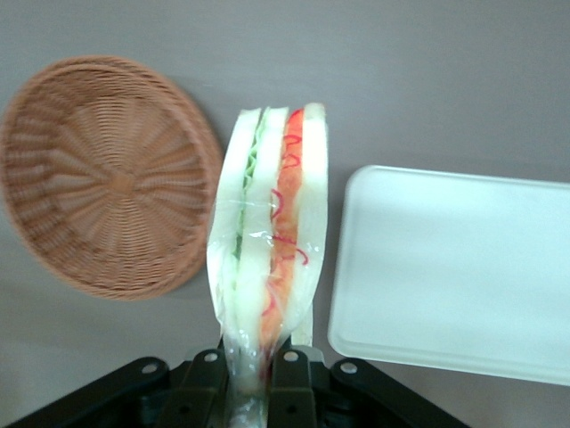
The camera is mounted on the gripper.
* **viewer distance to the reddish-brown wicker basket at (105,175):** 45.0 cm
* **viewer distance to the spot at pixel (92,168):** 45.1 cm
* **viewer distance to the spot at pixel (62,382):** 54.8 cm
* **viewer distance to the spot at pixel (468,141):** 41.1 cm
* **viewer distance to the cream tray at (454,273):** 44.6 cm
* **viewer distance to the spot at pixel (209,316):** 49.6 cm
